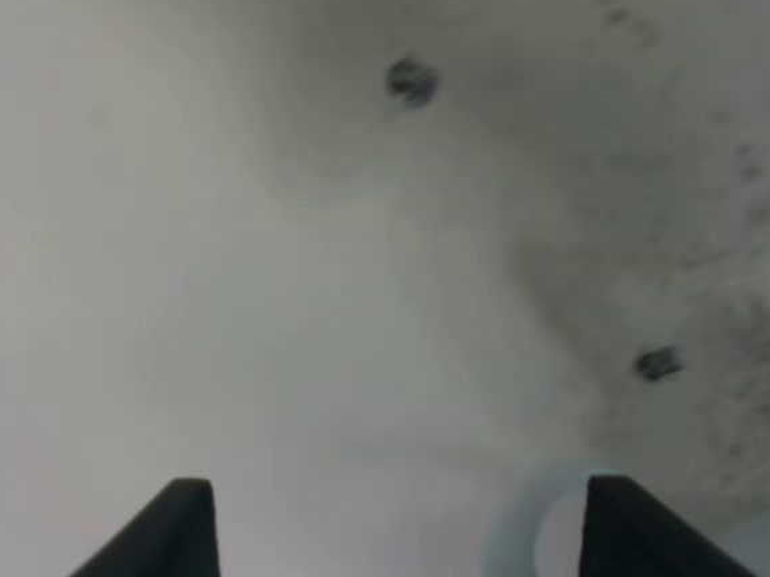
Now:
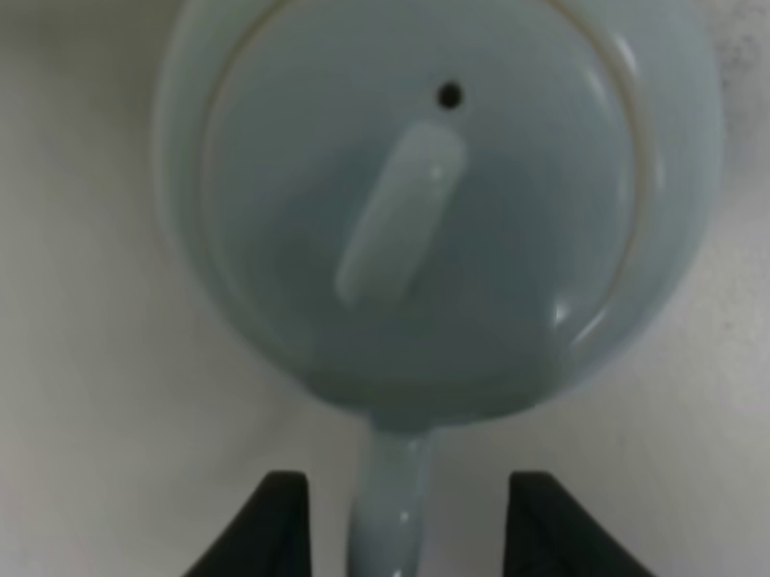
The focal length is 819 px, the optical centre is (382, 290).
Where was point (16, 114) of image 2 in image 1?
out of view
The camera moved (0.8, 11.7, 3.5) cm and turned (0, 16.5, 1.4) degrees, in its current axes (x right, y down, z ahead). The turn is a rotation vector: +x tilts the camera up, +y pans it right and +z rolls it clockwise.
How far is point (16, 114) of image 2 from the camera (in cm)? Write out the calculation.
In image 1: out of view, so can't triangulate
Estimated depth ≈ 17.0 cm
